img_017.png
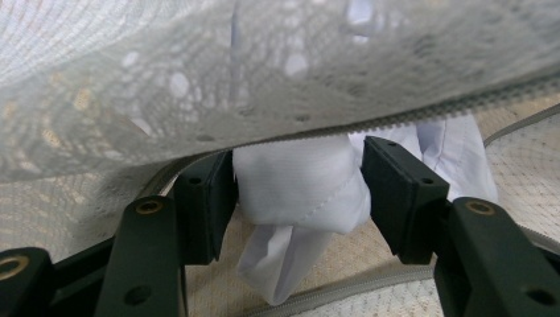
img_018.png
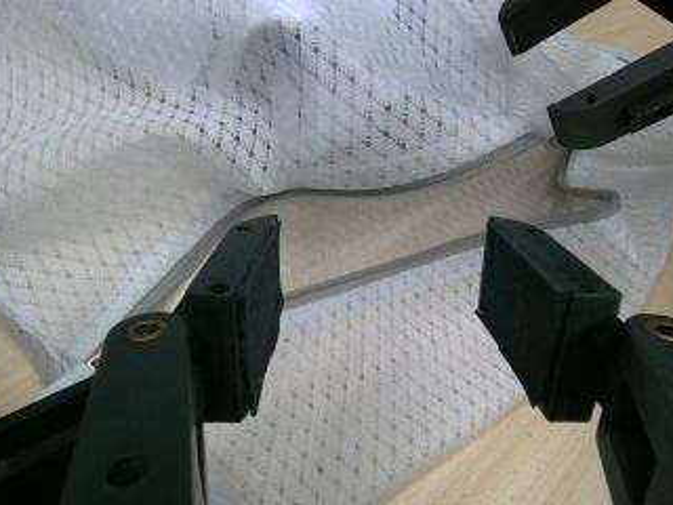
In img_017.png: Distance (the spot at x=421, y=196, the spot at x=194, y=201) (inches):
2.3
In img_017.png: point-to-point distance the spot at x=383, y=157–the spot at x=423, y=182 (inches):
0.7
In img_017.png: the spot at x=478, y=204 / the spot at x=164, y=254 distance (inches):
2.9
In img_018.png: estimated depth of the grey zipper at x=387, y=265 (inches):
7.4
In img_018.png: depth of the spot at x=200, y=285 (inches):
3.0
